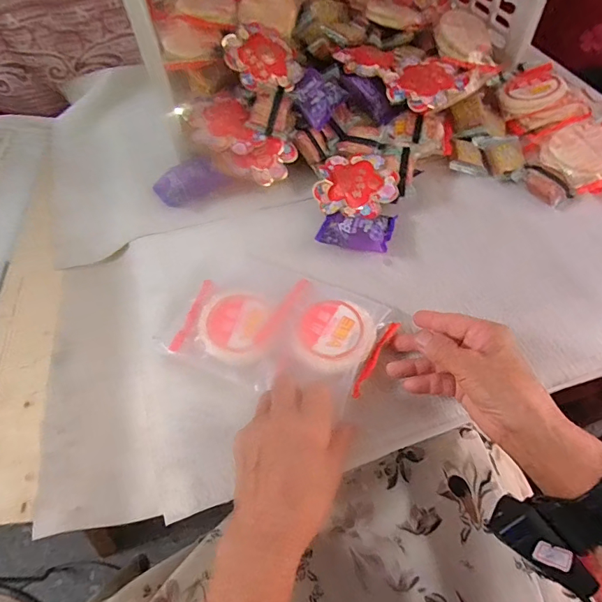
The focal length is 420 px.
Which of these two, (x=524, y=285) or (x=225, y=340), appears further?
(x=524, y=285)

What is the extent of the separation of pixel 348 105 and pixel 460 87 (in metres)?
0.137

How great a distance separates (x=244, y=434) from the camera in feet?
1.028

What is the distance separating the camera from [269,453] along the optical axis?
0.950ft

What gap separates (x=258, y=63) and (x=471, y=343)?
415mm

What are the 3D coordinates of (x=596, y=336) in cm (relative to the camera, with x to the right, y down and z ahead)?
(28.8, 3.4, 40.9)

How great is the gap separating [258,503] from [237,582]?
46mm

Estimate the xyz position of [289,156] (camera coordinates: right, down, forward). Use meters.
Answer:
(-0.014, -0.178, 0.518)

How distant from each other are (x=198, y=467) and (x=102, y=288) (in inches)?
9.44

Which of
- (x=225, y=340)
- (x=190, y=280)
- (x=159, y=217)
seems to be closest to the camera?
(x=225, y=340)

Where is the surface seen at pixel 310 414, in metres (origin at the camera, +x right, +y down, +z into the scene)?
(0.007, 0.083, 0.306)

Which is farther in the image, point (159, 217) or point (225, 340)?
point (159, 217)

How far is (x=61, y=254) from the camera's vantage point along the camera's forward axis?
50.5 cm

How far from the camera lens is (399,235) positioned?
1.586ft

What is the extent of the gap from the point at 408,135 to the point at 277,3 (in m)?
0.249

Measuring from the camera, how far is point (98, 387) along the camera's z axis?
42.0 centimetres

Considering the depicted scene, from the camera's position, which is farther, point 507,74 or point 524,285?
point 507,74

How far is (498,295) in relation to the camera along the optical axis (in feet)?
1.453

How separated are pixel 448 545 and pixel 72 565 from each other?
65.5 cm

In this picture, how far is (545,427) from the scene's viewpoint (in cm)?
28.4

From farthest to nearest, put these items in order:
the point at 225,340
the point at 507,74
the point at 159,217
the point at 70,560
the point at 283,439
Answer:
1. the point at 70,560
2. the point at 507,74
3. the point at 159,217
4. the point at 225,340
5. the point at 283,439

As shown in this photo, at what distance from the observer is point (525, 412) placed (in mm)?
290

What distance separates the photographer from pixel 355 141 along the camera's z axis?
525 mm
